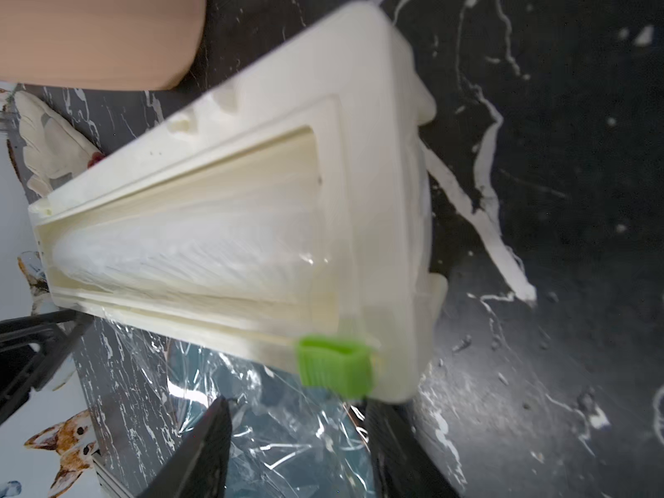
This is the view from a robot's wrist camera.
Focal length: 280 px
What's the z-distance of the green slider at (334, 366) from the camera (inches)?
~3.0 inches.
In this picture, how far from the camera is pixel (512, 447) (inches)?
~5.6 inches.
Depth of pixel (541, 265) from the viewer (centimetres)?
~12.5 centimetres.
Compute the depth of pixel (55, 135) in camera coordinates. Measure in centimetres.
~31.4 centimetres.
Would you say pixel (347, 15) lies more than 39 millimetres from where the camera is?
Yes.
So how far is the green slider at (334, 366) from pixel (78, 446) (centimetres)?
~89.9 centimetres.
